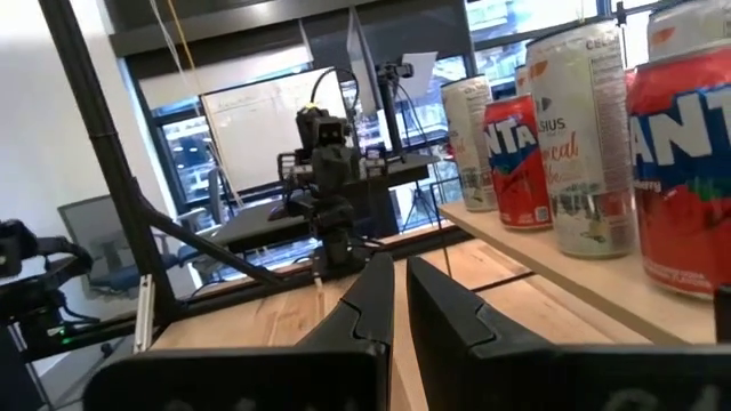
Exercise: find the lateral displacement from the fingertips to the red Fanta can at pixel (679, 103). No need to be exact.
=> Right 127 millimetres.
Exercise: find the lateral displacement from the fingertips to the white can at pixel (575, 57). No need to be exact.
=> Right 115 millimetres.
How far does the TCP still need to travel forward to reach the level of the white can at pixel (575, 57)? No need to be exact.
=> Roughly 150 millimetres.
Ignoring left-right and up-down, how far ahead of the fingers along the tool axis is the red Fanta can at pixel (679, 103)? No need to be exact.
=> Roughly 74 millimetres.
